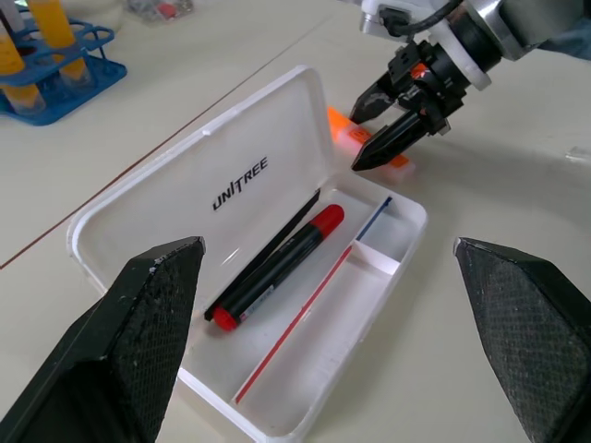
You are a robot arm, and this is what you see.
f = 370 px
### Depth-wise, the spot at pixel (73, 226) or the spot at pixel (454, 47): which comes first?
spot at pixel (73, 226)

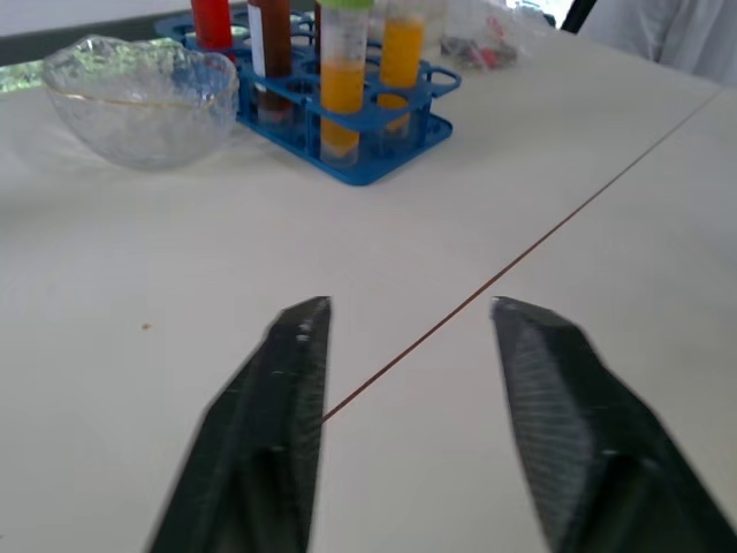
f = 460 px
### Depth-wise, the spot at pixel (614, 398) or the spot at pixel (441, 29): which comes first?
spot at pixel (614, 398)

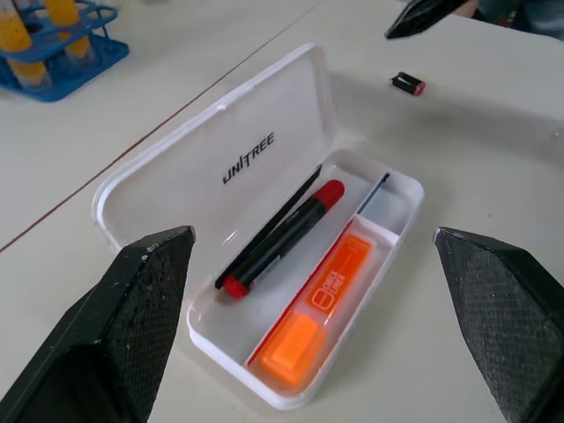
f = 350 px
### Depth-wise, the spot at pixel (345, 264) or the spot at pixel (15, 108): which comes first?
spot at pixel (345, 264)

